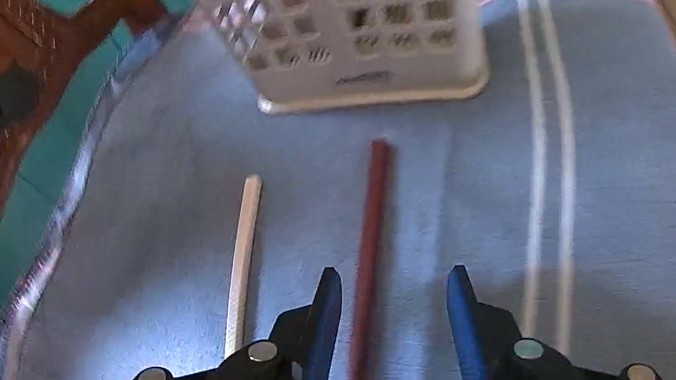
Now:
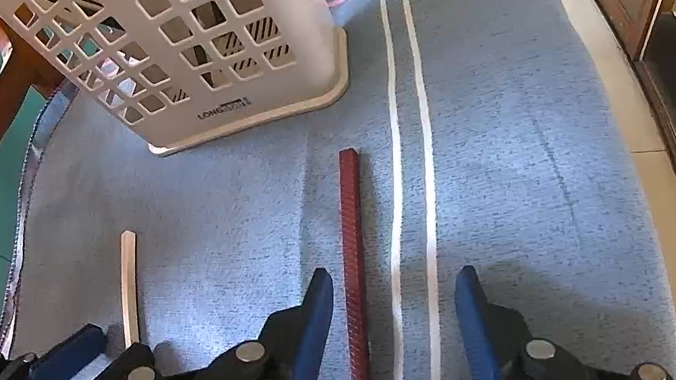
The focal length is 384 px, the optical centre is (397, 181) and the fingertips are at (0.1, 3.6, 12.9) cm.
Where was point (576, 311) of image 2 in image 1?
out of view
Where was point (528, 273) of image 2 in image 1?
[646, 280]
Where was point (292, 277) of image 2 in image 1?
[425, 254]
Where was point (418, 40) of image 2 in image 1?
[561, 56]
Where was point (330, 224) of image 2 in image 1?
[470, 208]
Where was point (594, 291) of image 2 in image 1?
out of view
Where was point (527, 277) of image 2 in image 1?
[643, 284]
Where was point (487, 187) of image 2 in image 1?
[616, 200]
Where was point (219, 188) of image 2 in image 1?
[344, 155]
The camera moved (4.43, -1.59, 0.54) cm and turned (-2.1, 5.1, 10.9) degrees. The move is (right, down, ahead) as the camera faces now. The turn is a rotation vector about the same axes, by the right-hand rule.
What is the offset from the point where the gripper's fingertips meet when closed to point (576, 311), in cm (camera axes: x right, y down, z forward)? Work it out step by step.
In image 1: out of view, so can't triangulate
Depth ≈ 11.0 cm
Right of the camera ≈ 5.8 cm
Down from the camera ≈ 4.2 cm
From the fingertips = (right, down, depth) - fingertips = (5.8, 4.2, 11.0) - (0.1, 3.6, 12.9) = (5.7, 0.6, -1.9) cm
Is that point where the fingertips would close? no
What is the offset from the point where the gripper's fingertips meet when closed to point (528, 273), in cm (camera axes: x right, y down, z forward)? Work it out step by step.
In image 1: (646, 280)
Lens distortion: too large to triangulate
Depth ≈ 12.3 cm
Right of the camera ≈ 4.5 cm
Down from the camera ≈ 3.1 cm
From the fingertips = (right, down, depth) - fingertips = (4.5, 3.1, 12.3) - (0.1, 3.6, 12.9) = (4.4, -0.5, -0.6) cm
Is that point where the fingertips would close? maybe
